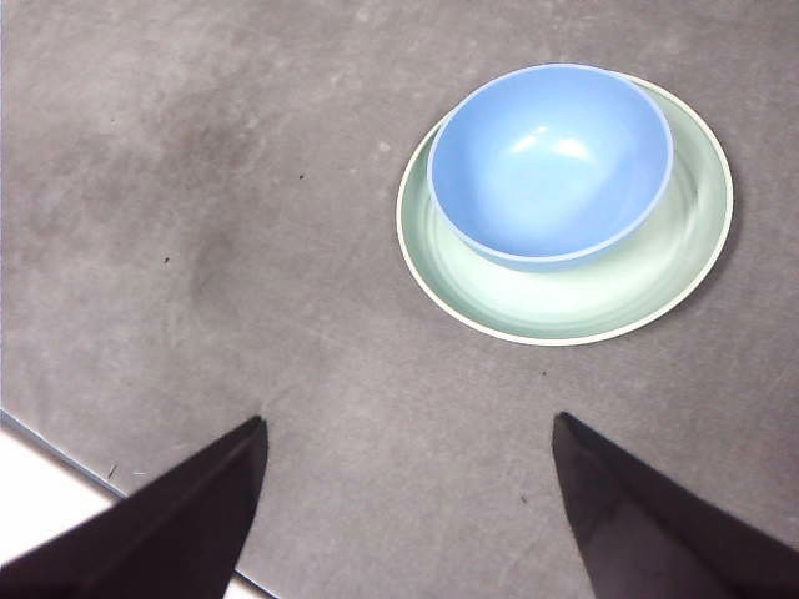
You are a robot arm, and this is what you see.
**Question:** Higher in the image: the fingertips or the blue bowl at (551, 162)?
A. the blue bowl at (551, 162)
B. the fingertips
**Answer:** A. the blue bowl at (551, 162)

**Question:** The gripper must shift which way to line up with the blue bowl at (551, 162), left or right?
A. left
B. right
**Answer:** B. right

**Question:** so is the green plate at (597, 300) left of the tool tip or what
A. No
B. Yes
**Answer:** A. No

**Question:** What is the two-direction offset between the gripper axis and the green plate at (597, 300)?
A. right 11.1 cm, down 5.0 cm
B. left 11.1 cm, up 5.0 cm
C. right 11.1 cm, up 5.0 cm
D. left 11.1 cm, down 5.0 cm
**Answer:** A. right 11.1 cm, down 5.0 cm

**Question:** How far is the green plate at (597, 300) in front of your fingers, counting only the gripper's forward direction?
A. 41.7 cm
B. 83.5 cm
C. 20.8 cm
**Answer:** C. 20.8 cm

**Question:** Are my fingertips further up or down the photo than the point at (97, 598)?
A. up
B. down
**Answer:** A. up

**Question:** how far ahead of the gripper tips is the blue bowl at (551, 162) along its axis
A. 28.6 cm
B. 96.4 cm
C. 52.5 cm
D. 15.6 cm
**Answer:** A. 28.6 cm

